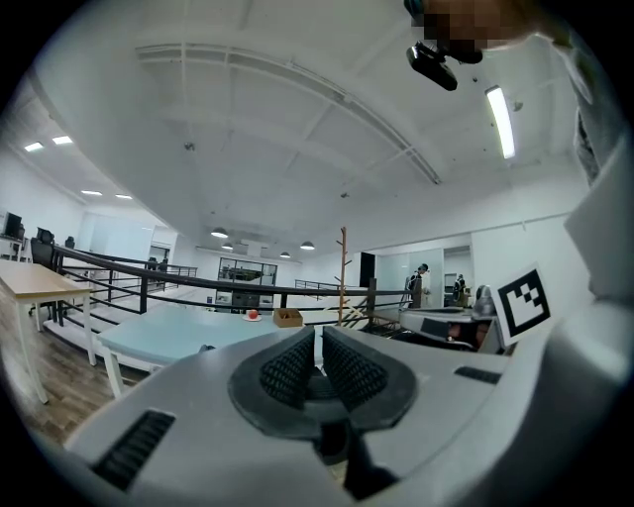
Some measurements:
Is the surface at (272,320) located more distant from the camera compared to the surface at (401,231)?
No.
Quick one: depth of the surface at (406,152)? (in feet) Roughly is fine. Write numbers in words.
Seven feet.
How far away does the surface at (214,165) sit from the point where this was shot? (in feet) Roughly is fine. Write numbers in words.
Ten feet.
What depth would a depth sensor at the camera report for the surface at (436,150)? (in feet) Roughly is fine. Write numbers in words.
Seven feet.
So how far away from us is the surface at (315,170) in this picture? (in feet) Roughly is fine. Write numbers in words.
Twelve feet.
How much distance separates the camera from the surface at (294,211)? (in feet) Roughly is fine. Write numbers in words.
Eighteen feet.
